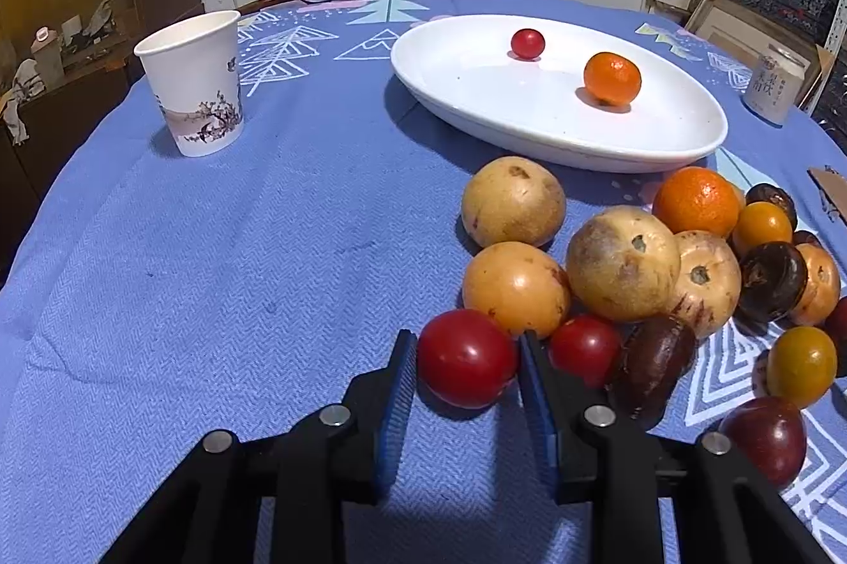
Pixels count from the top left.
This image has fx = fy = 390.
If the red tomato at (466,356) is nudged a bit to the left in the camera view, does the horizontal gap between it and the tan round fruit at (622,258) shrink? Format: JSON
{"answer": "no"}

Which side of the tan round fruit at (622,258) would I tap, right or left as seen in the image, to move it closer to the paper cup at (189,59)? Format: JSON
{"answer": "right"}

